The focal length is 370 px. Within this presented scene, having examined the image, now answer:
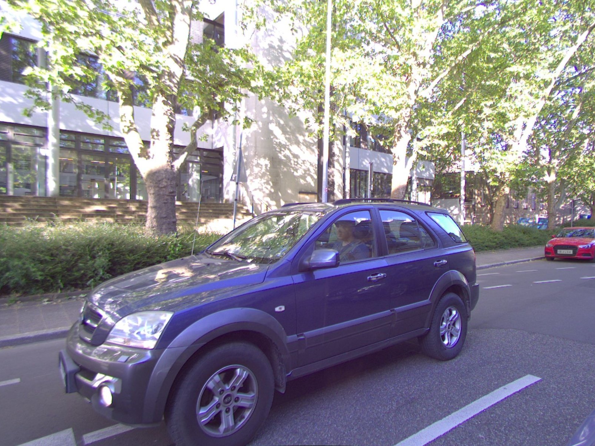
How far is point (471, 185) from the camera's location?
42.3 meters

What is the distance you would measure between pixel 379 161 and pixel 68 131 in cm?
2246

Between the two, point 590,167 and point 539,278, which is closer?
point 539,278

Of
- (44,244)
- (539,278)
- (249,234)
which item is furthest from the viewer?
(539,278)

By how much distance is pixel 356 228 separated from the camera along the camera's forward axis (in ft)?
12.5

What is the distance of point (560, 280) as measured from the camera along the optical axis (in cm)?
918

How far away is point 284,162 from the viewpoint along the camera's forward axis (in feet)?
64.4

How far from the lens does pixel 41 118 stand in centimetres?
1742

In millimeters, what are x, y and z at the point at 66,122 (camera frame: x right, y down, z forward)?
(-10927, -4571, 17956)

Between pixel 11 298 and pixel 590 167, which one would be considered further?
pixel 590 167

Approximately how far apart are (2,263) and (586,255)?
18.0 m

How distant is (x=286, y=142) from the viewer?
19714 millimetres

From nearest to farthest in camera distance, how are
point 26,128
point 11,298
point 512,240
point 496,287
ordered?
point 11,298 < point 496,287 < point 512,240 < point 26,128

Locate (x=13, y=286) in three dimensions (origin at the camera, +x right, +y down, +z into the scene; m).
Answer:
(-4.95, 1.06, 6.71)

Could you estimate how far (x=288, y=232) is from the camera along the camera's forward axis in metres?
3.19

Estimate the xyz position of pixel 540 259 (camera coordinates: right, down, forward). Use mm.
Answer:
(10178, 1481, 15003)

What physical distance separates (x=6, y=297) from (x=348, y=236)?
619 cm

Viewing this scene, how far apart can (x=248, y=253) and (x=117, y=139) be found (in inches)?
921

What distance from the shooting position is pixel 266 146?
62.9ft

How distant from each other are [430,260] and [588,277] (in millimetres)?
8890

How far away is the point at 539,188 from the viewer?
48.2m

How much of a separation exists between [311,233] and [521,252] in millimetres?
16850

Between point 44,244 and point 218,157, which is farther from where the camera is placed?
point 218,157
